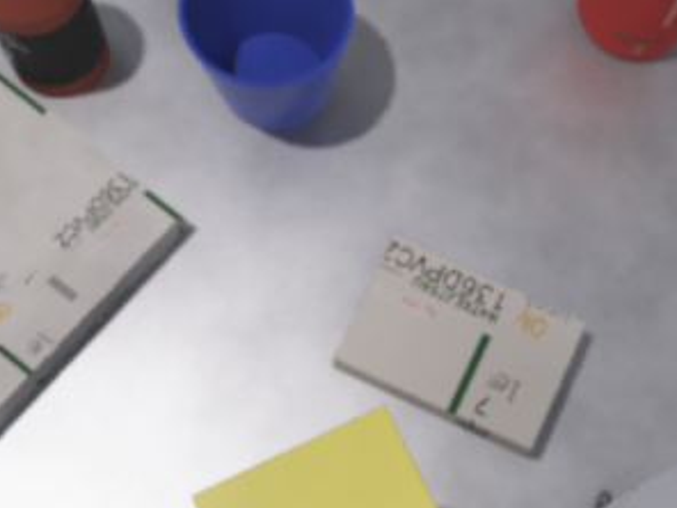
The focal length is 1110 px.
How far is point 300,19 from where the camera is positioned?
0.66 meters

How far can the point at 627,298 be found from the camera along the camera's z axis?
0.62 m

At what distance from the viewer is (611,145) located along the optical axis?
0.65 m

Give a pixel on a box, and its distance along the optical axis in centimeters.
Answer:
(458, 346), 58.6 centimeters

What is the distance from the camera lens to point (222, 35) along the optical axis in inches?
25.60

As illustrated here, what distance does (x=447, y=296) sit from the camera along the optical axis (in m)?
0.60
